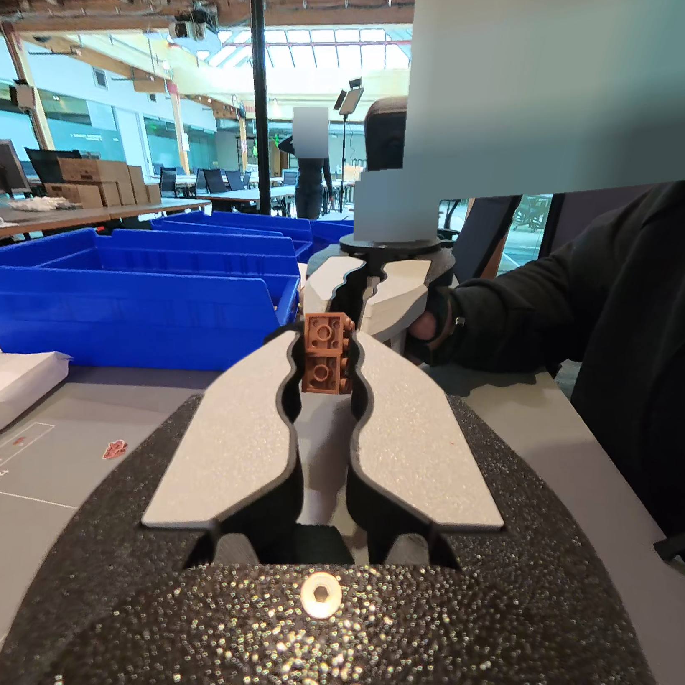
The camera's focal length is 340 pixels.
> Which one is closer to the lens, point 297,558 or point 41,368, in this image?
point 297,558
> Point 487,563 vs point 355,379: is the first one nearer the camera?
yep
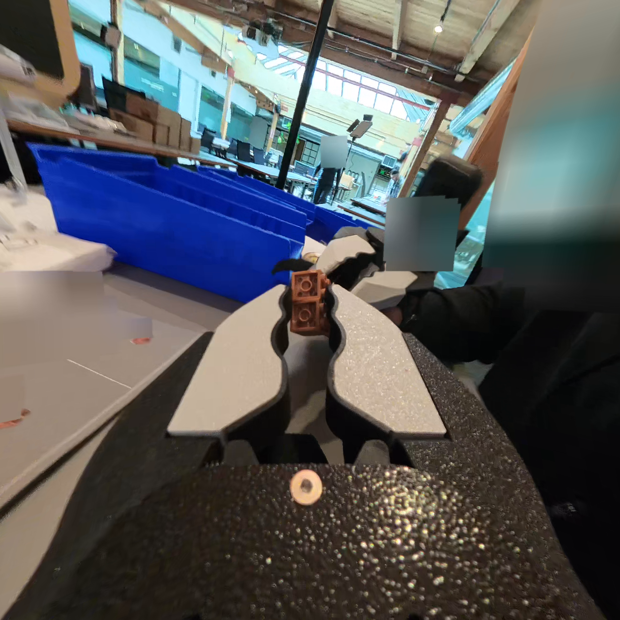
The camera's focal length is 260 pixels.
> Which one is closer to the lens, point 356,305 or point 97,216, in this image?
point 356,305
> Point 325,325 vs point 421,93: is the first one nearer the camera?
yep
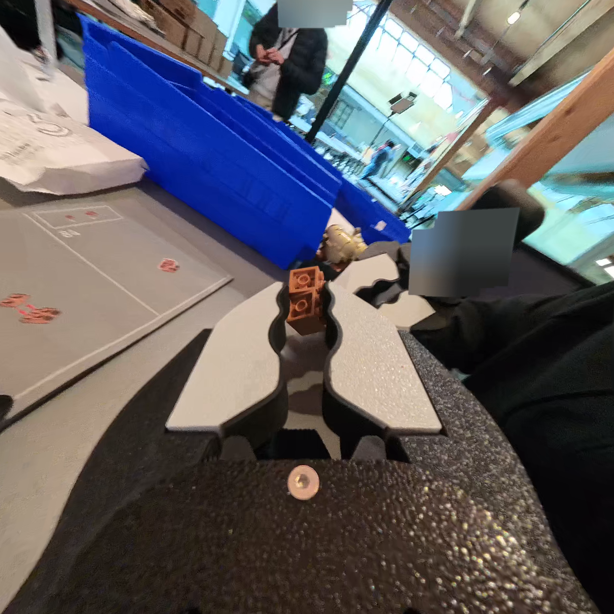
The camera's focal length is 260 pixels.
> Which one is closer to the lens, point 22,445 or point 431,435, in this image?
point 431,435
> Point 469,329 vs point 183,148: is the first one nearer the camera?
nope
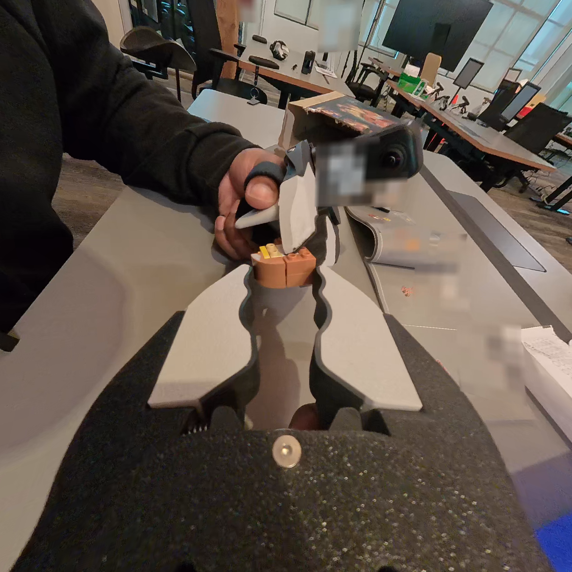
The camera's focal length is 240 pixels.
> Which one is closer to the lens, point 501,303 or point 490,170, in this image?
point 501,303
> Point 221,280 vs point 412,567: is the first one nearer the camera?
nope
